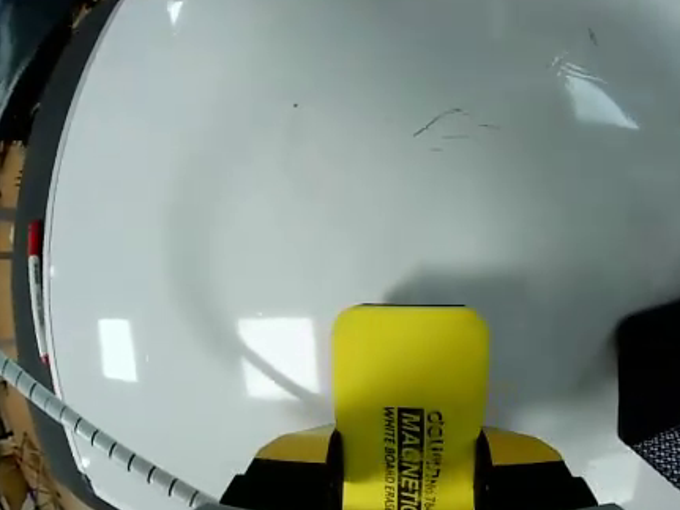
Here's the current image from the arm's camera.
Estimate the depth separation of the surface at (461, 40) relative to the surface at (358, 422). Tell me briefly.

Approximately 5.7 cm.

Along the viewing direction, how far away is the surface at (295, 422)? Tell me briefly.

Around 15.1 cm.

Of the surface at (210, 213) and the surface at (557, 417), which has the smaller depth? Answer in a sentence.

The surface at (557, 417) is closer to the camera.

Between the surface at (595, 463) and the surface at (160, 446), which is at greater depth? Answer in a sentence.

That would be the surface at (160, 446).

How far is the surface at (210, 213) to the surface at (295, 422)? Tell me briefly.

Around 11.7 cm, point to point.

